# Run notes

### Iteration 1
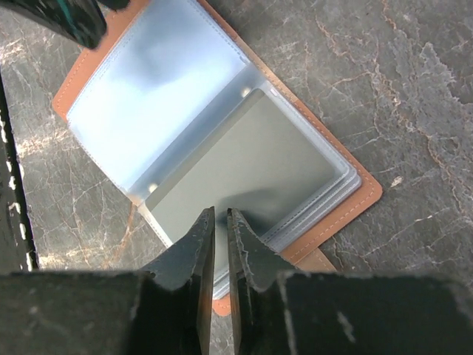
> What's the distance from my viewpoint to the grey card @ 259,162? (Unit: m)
0.149 metres.
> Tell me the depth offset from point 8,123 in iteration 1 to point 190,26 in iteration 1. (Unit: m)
-0.060 metres.

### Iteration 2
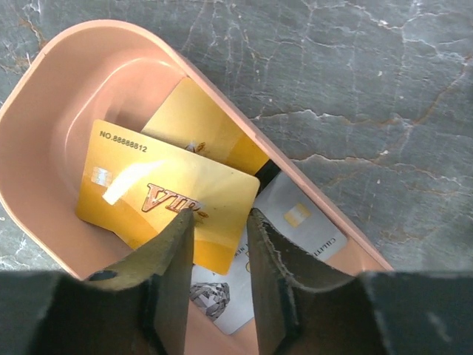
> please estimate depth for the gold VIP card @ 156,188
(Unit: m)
0.149 metres.
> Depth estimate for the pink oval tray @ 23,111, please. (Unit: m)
0.132 metres.
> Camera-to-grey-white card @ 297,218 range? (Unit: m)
0.159 metres.
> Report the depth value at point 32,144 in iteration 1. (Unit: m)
0.206 metres.

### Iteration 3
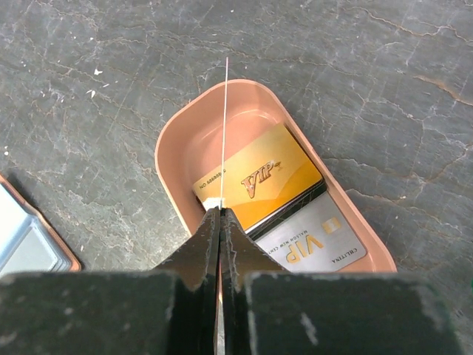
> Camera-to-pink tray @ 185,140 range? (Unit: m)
0.261 metres.
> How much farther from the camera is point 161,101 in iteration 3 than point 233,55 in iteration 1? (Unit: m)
0.152 metres.
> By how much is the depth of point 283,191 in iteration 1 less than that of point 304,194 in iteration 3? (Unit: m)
0.082 metres.

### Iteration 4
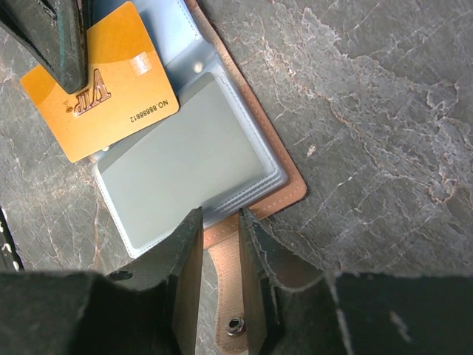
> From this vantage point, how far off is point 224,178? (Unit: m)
0.145 metres.
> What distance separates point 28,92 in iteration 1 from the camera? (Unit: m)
0.204 metres.
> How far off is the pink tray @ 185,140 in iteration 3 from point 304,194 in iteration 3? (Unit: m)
0.104 metres.
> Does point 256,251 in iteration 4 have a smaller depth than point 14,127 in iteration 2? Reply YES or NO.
YES.
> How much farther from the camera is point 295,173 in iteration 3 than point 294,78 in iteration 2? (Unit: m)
0.078 metres.
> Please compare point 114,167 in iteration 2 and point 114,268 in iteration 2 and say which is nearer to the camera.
Point 114,268 in iteration 2.
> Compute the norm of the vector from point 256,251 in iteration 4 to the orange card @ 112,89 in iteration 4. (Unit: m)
0.116 metres.
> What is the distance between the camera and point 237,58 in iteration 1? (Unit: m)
0.148 metres.
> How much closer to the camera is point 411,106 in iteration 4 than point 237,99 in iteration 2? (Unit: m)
0.031 metres.
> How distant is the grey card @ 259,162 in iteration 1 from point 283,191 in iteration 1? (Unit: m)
0.017 metres.
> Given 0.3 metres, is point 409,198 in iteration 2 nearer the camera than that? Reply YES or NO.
YES.
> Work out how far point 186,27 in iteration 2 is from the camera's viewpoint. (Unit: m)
0.154 metres.
